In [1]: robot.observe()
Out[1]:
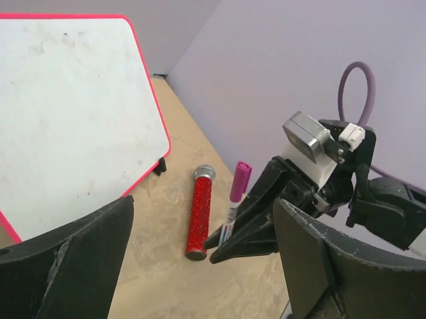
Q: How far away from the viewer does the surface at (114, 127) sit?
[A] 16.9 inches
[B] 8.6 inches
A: [A] 16.9 inches
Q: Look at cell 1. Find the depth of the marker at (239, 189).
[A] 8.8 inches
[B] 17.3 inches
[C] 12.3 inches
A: [A] 8.8 inches
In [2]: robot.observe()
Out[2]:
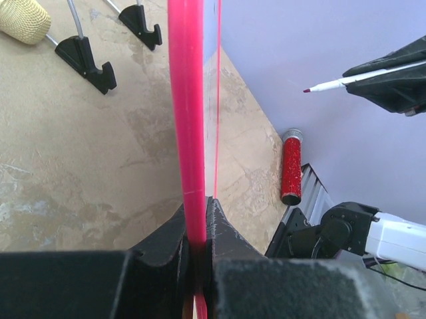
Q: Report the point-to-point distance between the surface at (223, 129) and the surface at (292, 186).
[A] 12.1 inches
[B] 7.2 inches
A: [B] 7.2 inches
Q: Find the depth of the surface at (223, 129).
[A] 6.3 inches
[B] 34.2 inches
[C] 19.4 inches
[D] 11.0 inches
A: [C] 19.4 inches
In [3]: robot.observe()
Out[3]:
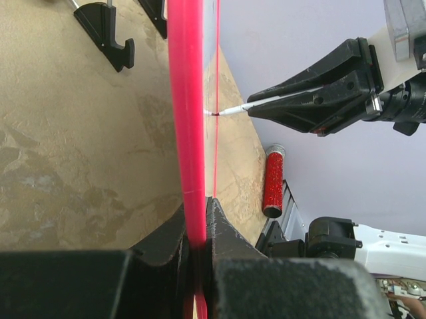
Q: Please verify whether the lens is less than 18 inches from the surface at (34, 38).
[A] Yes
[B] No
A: [A] Yes
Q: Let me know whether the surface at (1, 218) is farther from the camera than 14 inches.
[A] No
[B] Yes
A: [A] No
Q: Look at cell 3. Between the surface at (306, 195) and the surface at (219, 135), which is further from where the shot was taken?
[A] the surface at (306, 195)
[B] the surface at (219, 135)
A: [A] the surface at (306, 195)
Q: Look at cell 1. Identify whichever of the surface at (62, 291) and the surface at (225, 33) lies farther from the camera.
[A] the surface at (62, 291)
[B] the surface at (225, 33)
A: [B] the surface at (225, 33)
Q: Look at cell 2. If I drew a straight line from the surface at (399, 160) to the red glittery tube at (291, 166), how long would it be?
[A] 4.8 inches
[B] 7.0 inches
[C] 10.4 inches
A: [C] 10.4 inches
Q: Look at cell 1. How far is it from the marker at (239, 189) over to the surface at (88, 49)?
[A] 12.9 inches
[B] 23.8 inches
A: [A] 12.9 inches
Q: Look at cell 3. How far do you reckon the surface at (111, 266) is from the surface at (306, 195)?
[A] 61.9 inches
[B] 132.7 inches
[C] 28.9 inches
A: [C] 28.9 inches
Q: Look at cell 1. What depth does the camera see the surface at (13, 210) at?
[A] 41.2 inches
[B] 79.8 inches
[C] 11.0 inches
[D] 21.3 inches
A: [C] 11.0 inches
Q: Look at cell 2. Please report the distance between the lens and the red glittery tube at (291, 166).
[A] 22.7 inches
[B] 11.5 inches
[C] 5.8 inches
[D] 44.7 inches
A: [A] 22.7 inches
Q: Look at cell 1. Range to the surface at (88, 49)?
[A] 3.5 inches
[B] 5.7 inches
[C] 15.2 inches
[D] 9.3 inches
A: [C] 15.2 inches
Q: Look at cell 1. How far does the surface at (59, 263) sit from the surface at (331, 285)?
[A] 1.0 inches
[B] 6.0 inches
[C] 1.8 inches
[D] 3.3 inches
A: [D] 3.3 inches
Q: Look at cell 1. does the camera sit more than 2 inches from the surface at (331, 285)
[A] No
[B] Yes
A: [B] Yes
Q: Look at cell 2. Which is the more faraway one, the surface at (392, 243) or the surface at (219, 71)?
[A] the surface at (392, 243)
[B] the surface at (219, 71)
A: [B] the surface at (219, 71)
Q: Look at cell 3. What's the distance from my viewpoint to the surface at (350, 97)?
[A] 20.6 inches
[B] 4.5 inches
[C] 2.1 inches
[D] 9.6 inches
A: [D] 9.6 inches
